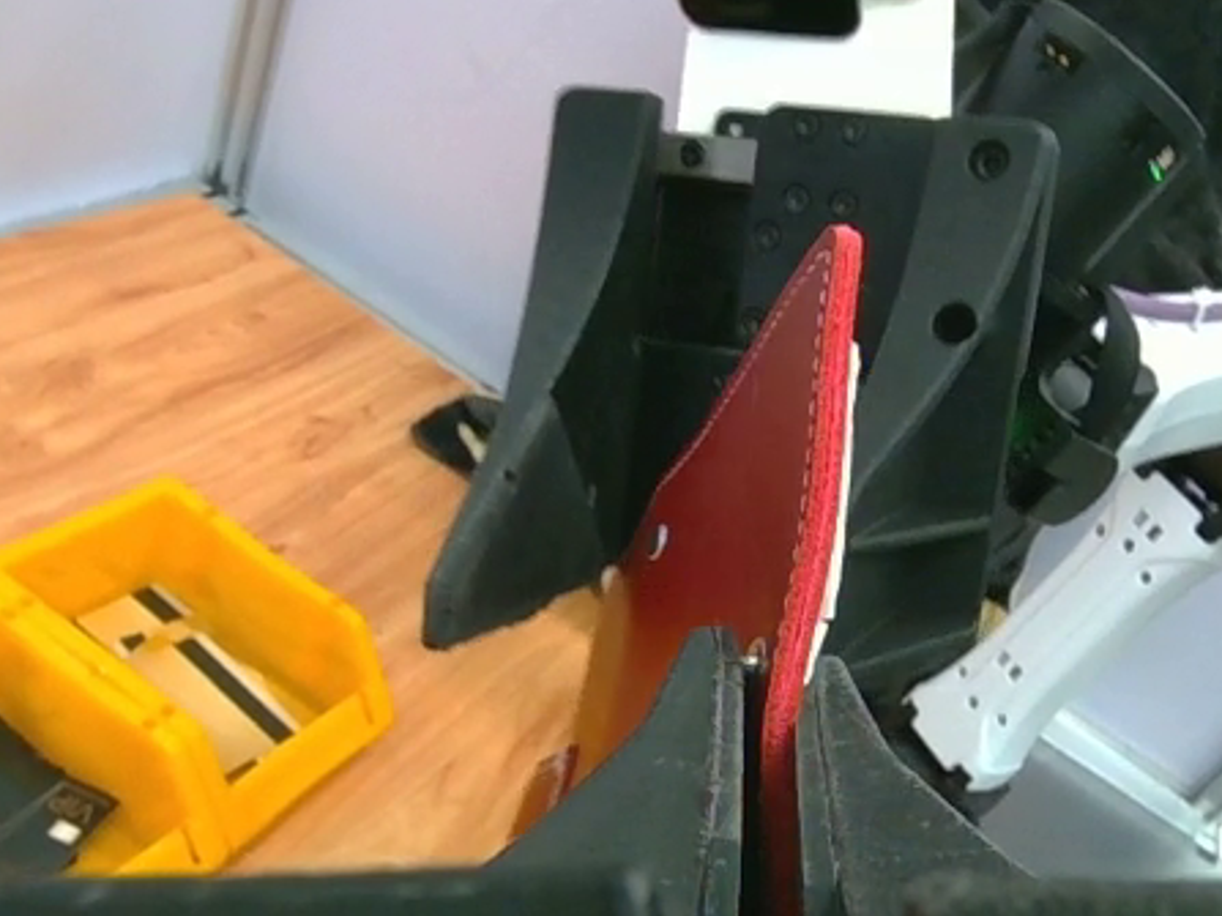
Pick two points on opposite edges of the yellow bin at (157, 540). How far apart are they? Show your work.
True size ≈ 18.4 cm
Edges: (94, 511), (329, 770)
Size in pixels = sqrt((329 - 94)^2 + (770 - 511)^2) = 350 px
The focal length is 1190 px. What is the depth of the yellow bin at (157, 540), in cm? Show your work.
Distance from the camera = focal length * true size / size in pixels = 1190 * 18.4 / 350 = 62.6 cm
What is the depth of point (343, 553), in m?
0.772
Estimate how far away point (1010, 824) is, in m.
0.875
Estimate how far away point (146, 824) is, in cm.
55.5
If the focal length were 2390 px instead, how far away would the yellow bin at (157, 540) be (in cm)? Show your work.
Distance from the camera = focal length * true size / size in pixels = 2390 * 18.4 / 350 = 125.6 cm
